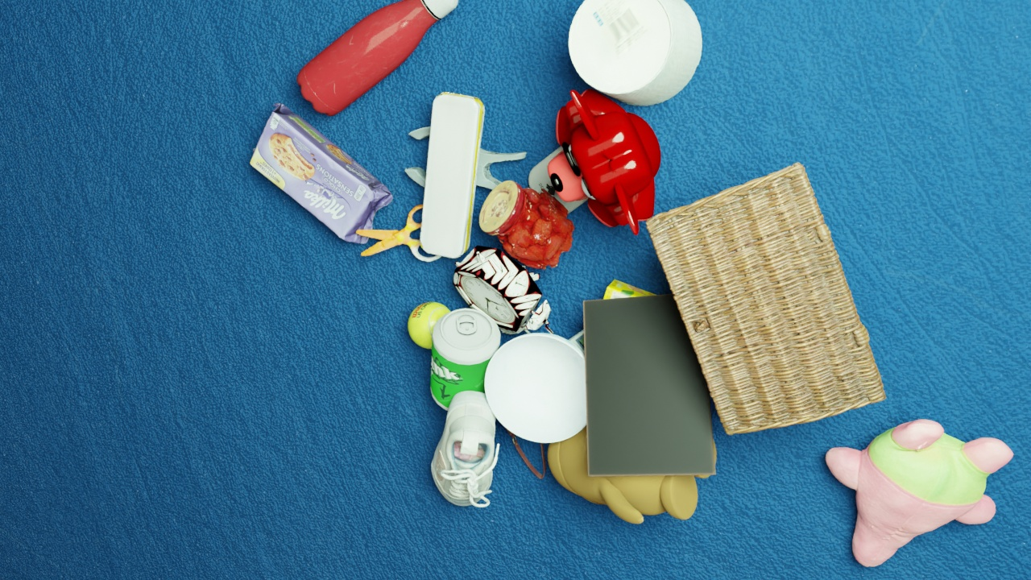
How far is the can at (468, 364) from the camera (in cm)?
98.7
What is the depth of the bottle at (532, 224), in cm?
91.7
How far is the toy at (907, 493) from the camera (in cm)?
86.7
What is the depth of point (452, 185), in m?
0.94
